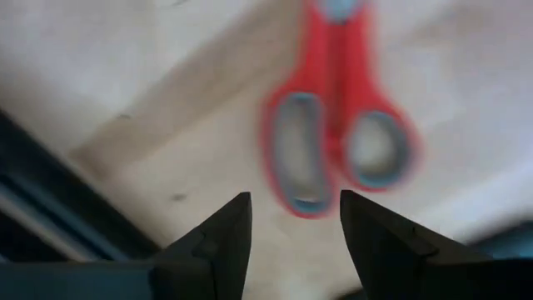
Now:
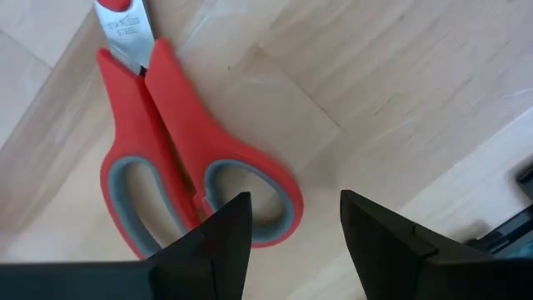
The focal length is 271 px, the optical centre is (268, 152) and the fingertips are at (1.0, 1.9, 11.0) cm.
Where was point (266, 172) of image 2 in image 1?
[402, 128]
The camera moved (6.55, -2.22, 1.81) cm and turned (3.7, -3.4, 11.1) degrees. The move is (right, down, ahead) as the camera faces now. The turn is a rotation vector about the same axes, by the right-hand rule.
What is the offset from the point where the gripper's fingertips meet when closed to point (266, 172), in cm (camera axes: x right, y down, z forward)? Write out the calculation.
In image 1: (402, 128)
Lens distortion: small
Corrected for the turn = (402, 128) rotated by (-3.7, 3.4, -11.1) degrees = (416, 117)
Shift in x = 416 - 266 = 150 px
Pixels from centre = 416 - 268 = 148 px
Depth = (focal length × move right - pixels from centre × move ahead) / shift = (271 × 6.55 - 148 × 1.81) / 150 = (1775.05 - 267.88) / 150 = 1507.17 / 150 = 10.0 cm
Right of the camera = (x - centre x) × depth / focal length = (266 - 268) × 10.0 / 271 = -0.1 cm
Down from the camera = (y - centre y) × depth / focal length = (172 - 152) × 10.0 / 271 = 0.7 cm
From the fingertips = (right, down, depth) - fingertips = (-0.1, 0.7, 10.0) - (1.0, 1.9, 11.0) = (-1.1, -1.2, -1.0) cm
Is that point where the fingertips would close? maybe
